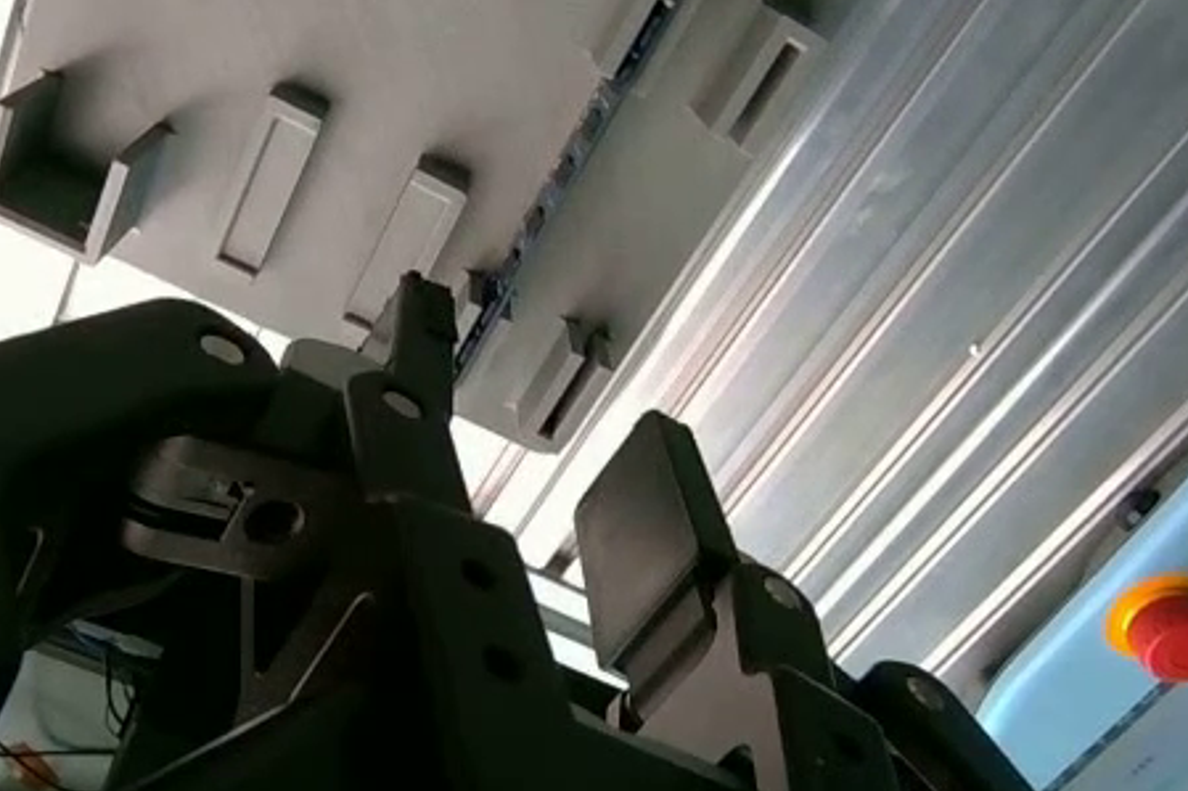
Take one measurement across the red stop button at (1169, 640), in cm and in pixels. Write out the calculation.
Physical size ≈ 3.7 cm
Endpoints: (1169, 575), (1169, 683)
Size in the image = 683 - 575 = 108 px
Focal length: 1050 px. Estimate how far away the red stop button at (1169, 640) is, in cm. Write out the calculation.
Depth = focal length × physical size / size in the image = 1050 × 3.7 / 108 = 36.0 cm
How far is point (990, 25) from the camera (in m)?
0.30
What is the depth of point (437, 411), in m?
0.12
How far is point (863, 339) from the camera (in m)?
0.35
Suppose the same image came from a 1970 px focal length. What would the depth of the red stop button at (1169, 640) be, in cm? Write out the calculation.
Depth = focal length × physical size / size in the image = 1970 × 3.7 / 108 = 67.5 cm
